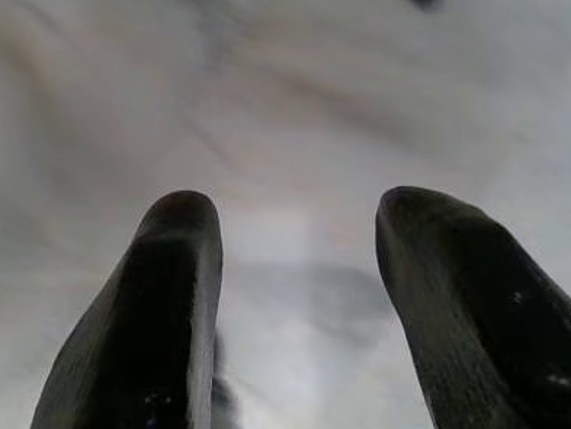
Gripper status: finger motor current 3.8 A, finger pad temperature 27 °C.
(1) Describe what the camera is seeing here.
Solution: Two dark gripper fingers reach up into the view from the bottom, with an open gap between them. Behind them is a pale, blurry surface with soft grey and brownish streaks. Nothing is being held, and a small dark shape is cut off at the top edge.
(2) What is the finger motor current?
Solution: The finger motor current is 3.8 A.
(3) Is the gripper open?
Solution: Yes, it's open.
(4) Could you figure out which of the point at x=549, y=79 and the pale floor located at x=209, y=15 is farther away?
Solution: The point at x=549, y=79
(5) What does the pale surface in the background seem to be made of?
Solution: It looks like marble or a marble-patterned material.
